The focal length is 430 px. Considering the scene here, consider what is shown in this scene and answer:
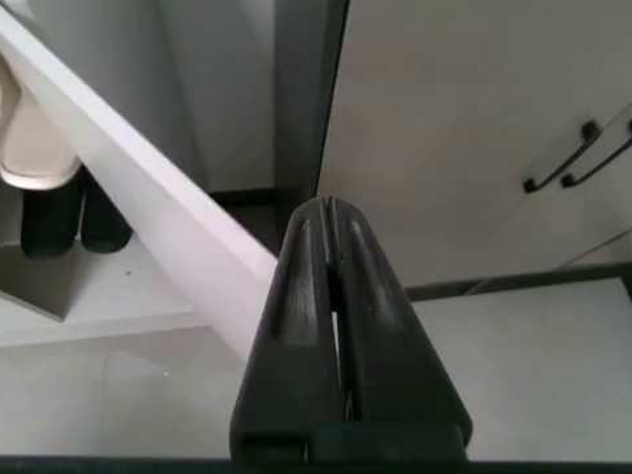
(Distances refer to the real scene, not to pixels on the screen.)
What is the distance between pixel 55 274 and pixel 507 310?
3.572ft

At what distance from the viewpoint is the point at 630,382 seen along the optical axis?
42.07 inches

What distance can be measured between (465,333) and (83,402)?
939 millimetres

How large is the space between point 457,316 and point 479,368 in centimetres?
13.2

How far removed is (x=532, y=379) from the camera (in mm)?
1062

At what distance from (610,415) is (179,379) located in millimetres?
1023

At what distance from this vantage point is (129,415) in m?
0.974

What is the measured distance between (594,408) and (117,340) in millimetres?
1156

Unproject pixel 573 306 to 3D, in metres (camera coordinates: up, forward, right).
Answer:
(-0.179, 1.138, 0.666)

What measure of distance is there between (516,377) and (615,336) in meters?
0.289

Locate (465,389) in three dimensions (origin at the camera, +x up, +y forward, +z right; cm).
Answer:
(-36.3, 103.9, 35.5)

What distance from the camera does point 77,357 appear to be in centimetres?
100.8

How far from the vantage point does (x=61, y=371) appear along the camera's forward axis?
0.987 m

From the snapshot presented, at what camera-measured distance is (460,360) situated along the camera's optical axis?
107.3 centimetres

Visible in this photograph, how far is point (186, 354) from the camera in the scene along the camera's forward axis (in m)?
1.029

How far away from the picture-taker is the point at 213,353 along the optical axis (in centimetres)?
103.6

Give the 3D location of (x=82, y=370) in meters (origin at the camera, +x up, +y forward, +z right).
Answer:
(-0.318, 0.990, -0.556)

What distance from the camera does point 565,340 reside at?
3.634 feet
